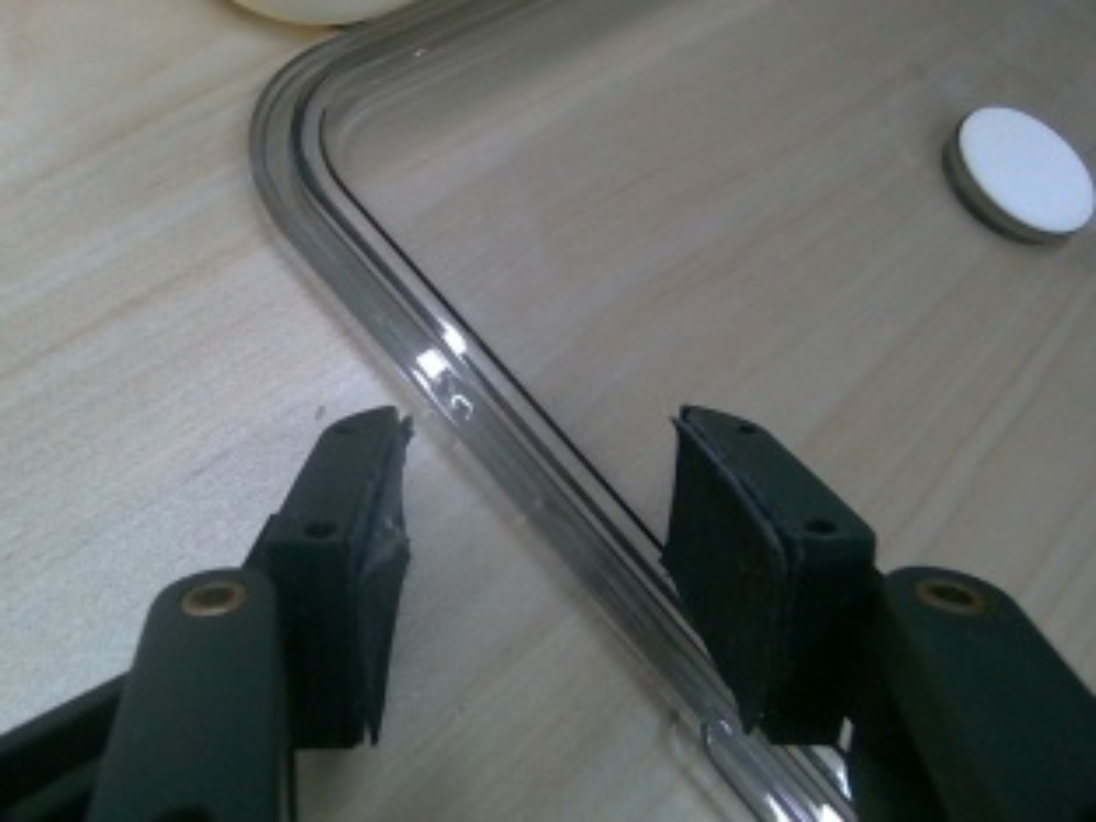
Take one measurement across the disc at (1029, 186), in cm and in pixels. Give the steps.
Real span ≈ 3.7 cm
Edges: (962, 119), (1075, 233)
Span in pixels = √((1075 - 962)² + (233 - 119)²) = 161 px
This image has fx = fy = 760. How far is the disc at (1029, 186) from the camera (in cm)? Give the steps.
Distance = focal length × real span / span in pixels = 760 × 3.7 / 161 = 17.5 cm
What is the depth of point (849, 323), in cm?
15.3
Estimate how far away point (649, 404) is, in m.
0.134
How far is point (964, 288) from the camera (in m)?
0.165
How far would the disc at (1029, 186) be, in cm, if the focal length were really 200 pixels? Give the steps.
Distance = focal length × real span / span in pixels = 200 × 3.7 / 161 = 4.6 cm
